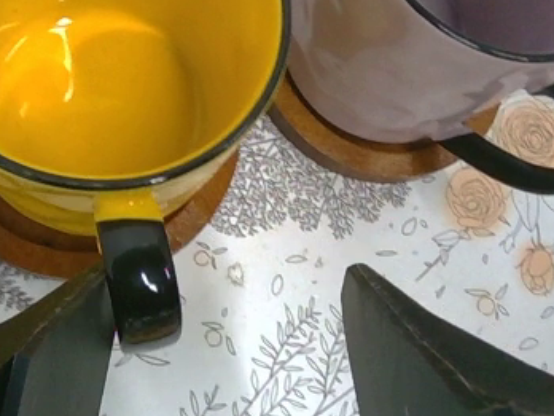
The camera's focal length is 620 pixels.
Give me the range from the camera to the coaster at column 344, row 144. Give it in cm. 23.6 centimetres
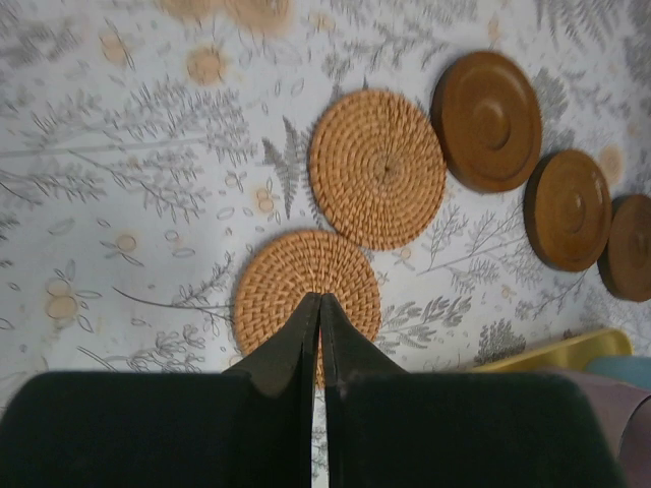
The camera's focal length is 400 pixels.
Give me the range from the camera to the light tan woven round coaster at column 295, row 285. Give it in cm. 23.8 centimetres
